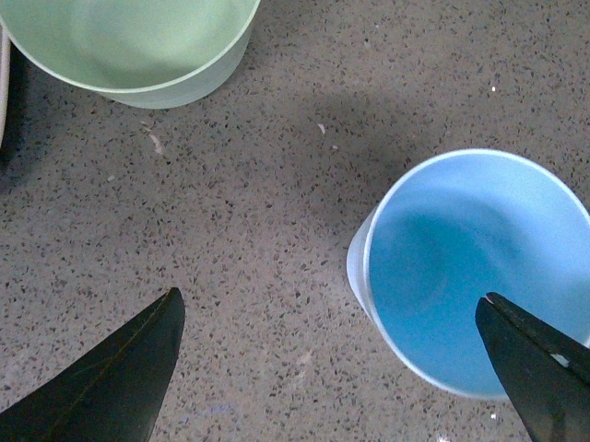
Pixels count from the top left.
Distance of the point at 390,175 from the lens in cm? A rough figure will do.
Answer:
20 cm
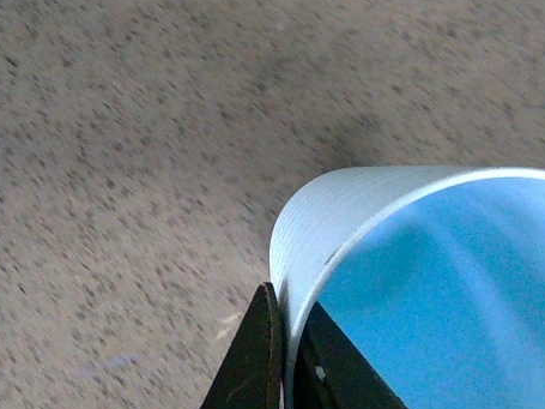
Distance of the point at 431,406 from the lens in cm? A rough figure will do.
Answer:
13 cm
